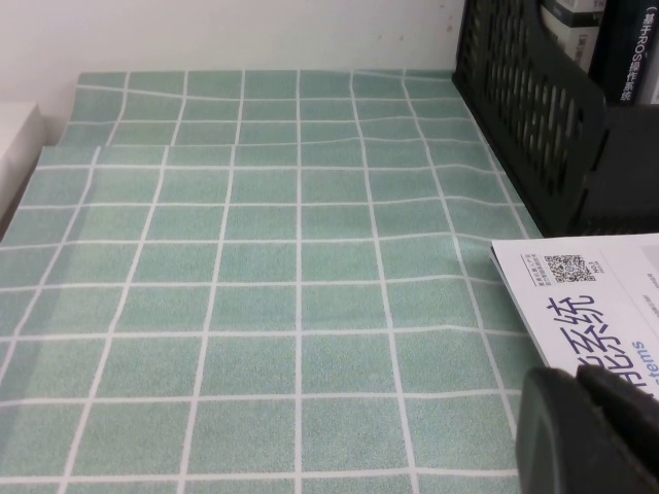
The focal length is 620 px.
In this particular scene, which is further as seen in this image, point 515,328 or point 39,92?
point 39,92

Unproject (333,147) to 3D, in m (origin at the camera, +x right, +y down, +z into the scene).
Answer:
(0.002, -0.085, 0.500)

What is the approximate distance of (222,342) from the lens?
33.6cm

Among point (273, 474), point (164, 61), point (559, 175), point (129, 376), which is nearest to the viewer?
point (273, 474)

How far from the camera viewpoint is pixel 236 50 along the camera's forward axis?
1.923 ft

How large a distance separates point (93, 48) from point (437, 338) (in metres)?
0.428

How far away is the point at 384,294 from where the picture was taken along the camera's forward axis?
36.5cm

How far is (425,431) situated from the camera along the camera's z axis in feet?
0.957

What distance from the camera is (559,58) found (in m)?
0.386

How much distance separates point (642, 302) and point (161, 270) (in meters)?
0.273

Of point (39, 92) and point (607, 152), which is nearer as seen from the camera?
point (607, 152)

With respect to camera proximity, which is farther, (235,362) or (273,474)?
(235,362)

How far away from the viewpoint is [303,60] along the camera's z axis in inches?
23.55

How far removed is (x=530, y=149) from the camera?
43.6 centimetres

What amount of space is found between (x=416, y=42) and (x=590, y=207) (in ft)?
0.963

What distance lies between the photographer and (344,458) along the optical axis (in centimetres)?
28.1

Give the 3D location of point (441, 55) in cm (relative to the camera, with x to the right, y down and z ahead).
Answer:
(10.7, -19.1, 60.7)

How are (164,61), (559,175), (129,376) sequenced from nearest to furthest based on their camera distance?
(129,376), (559,175), (164,61)

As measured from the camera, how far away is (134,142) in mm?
509

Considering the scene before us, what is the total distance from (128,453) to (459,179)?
296 mm

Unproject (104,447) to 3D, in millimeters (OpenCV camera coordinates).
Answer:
(-103, 88, 287)

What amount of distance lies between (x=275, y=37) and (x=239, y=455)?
41.8 centimetres

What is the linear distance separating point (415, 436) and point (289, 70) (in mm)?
413
